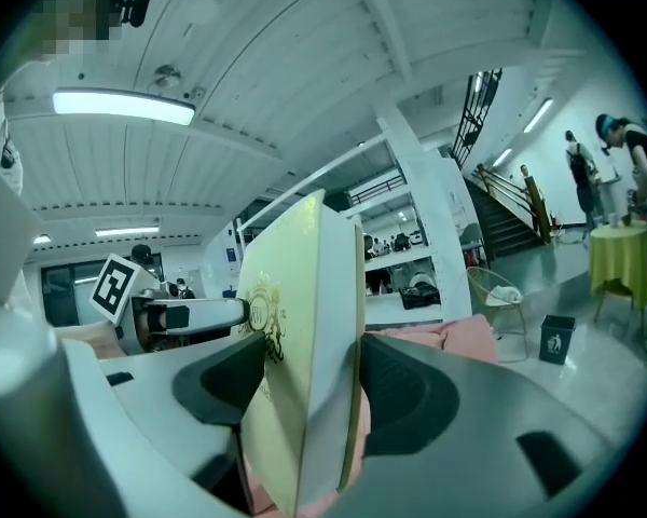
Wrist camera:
What distance is the book at <294, 363> from the camera at? Tell me briefly.
Around 0.08 m.
What distance is the spot at pixel <220, 131> from the camera at? Tell me briefly.
Around 1.28 m.
What distance is the spot at pixel <344, 355> from the camera at? Tell me briefly.
Around 0.08 m.
What distance is the spot at pixel <223, 141> from the camera at? Tell me briefly.
Around 1.36 m.
What distance is the spot at pixel <193, 150> from the camera at? Tell me briefly.
Around 1.41 m.
What distance is the spot at pixel <396, 299> from the camera at? Tell me briefly.
Around 1.36 m.
